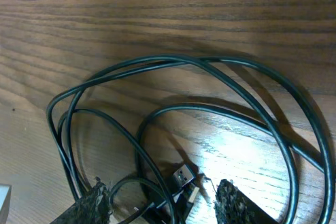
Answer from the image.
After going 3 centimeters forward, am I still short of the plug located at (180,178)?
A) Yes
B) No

A

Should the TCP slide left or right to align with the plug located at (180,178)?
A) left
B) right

B

